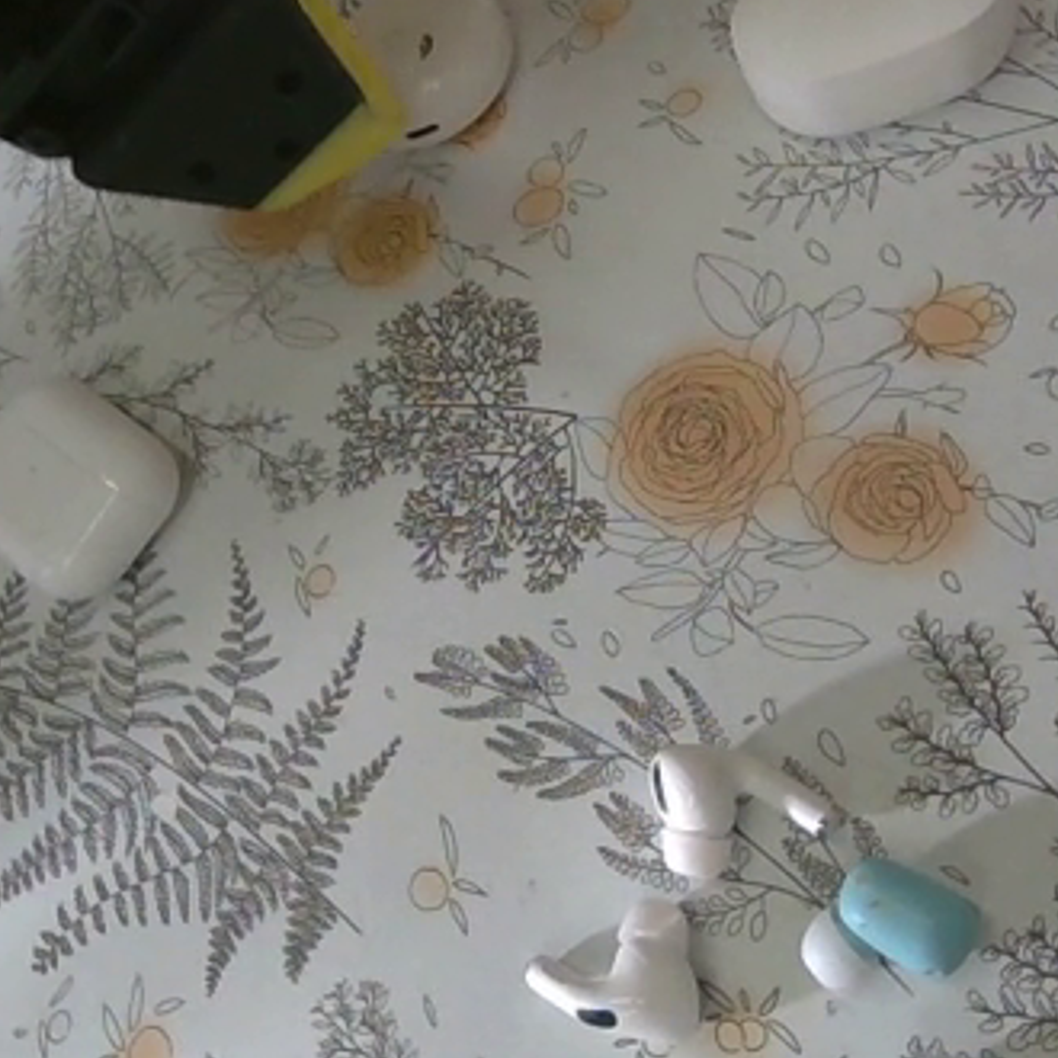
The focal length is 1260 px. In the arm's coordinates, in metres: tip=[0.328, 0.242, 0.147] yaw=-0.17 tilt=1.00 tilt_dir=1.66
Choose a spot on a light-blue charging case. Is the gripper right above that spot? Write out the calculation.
Light-blue charging case: pixel (915, 918)
Where the gripper would land: (887, 1029)
Offset right in the image ≈ 0.008 m
Offset up in the image ≈ 0.015 m
Image right, in the arm's axes = (cos(yaw), sin(yaw)) = (cos(-0.17), sin(-0.17)) = (0.986, -0.169)
Image up, in the arm's axes = (-sin(yaw), cos(yaw)) = (0.169, 0.986)
Move = offset right × image right + offset up × image up = 0.008 × (0.986, -0.169) + 0.015 × (0.169, 0.986) = (0.010, 0.013) m
New position = tip + move = (0.328, 0.242) + (0.010, 0.013) = (0.338, 0.255) m
Length of the move = √(0.010² + 0.013²) = 0.016 m
Lined up (within 0.02 m)? 0.016 < 0.02, so yes
